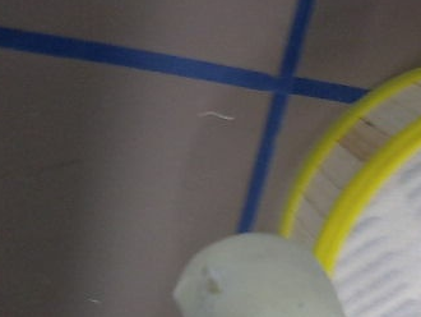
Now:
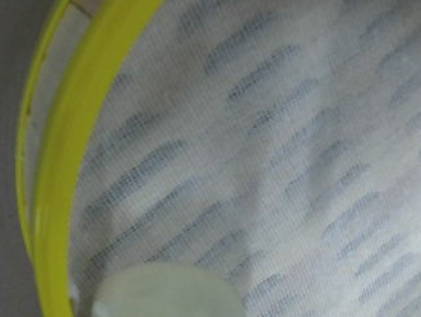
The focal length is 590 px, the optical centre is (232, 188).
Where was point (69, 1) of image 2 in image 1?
[337, 140]
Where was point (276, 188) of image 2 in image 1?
out of view
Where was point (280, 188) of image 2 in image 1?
out of view
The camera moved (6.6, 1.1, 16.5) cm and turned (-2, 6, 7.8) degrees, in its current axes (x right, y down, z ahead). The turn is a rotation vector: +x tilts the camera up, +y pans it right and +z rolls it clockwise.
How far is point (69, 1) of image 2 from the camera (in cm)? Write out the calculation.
Same point in image 1: (337, 140)
Lens distortion: small
Corrected for the turn = (337, 140) rotated by (2, -6, -7.8) degrees = (266, 110)
Shift in x = 266 − 69 = 197 px
Pixels from centre = 266 − 232 = 34 px
Depth = (focal length × move right − pixels from centre × move ahead) / shift = (590 × 6.6 − 34 × 16.5) / 197 = (3894 − 561) / 197 = 3333 / 197 = 16.9 cm
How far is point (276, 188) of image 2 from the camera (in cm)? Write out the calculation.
Same point in image 1: out of view, so can't triangulate
Depth by eye ≈ 21.3 cm
